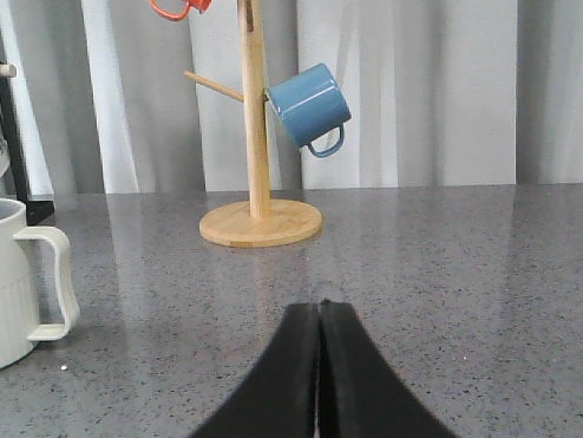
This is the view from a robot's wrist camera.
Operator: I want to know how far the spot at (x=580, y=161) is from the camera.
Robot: 73.1 centimetres
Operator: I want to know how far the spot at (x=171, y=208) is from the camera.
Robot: 71.5 centimetres
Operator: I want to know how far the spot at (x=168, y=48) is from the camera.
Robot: 77.0 centimetres
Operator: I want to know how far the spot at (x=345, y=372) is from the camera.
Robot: 8.6 centimetres
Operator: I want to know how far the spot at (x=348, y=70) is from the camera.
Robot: 71.2 centimetres
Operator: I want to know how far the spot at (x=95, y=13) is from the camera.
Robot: 71.7 centimetres
